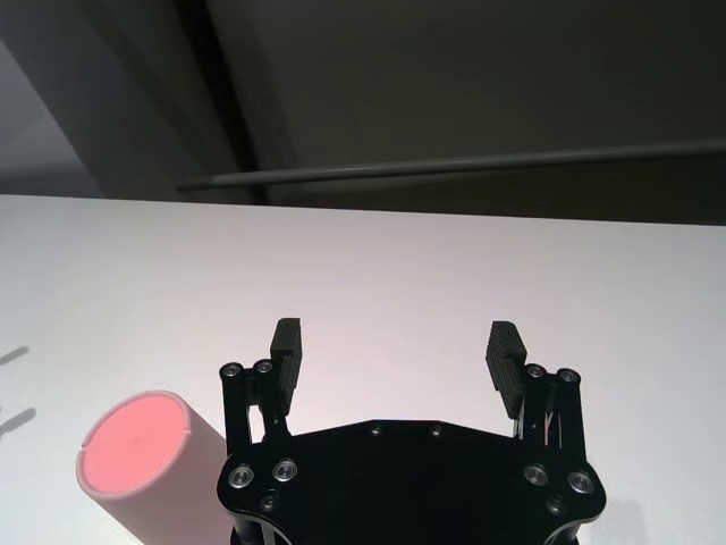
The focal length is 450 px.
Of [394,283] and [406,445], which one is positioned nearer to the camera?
[406,445]

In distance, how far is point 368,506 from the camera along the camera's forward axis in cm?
9.7

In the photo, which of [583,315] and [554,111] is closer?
[583,315]

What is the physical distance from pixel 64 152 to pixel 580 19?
795 millimetres

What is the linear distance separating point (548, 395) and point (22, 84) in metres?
0.67

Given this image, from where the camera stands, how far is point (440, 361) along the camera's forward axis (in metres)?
0.31

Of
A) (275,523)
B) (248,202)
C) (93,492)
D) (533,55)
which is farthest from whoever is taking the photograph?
(248,202)

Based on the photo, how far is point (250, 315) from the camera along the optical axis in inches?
14.53

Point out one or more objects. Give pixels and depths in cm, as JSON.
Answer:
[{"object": "cup", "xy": [142, 460], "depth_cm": 19.4}]

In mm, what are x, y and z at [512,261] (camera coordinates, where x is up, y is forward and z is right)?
(13, 363, 119)

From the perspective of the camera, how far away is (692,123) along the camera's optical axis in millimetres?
792

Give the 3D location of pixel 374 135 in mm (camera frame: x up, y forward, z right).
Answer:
(286, 903, 19)

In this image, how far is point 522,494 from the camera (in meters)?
0.10

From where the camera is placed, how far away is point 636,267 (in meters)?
0.34

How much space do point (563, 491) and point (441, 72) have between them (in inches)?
32.02

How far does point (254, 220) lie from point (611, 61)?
66.6 cm

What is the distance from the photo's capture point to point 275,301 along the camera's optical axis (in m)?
0.38

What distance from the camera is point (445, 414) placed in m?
0.28
